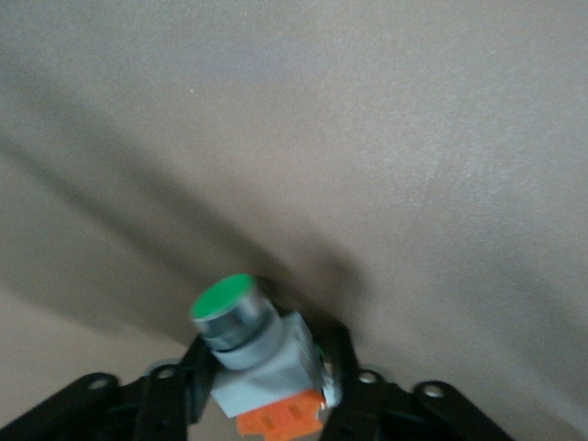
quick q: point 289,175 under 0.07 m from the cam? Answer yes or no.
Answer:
no
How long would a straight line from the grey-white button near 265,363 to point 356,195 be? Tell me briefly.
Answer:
It's about 0.068 m.
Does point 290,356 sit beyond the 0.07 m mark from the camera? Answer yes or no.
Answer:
yes
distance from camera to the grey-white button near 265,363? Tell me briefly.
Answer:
Close to 0.124 m.
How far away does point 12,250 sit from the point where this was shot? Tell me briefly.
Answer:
About 0.140 m.
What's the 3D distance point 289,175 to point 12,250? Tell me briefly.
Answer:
Around 0.114 m.
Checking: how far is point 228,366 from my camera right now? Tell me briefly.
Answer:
0.128 m or so.
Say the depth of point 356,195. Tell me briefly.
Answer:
0.129 m or so.
